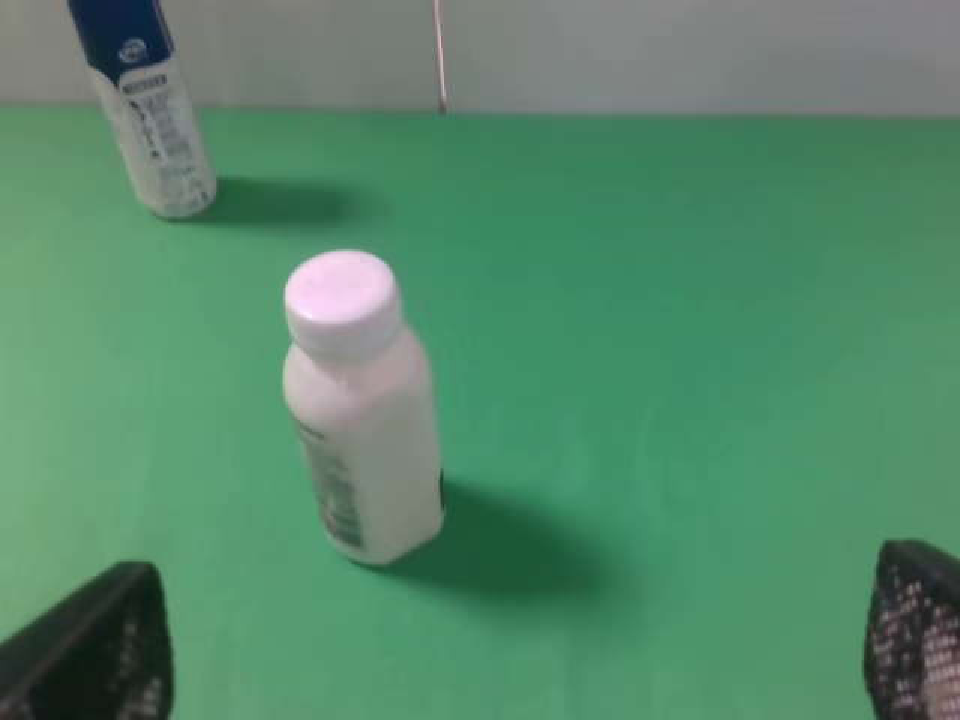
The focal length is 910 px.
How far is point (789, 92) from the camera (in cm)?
63.4
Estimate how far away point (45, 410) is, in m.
0.475
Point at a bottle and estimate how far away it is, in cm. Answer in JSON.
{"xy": [357, 383], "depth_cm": 31.3}
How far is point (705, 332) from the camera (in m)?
0.501
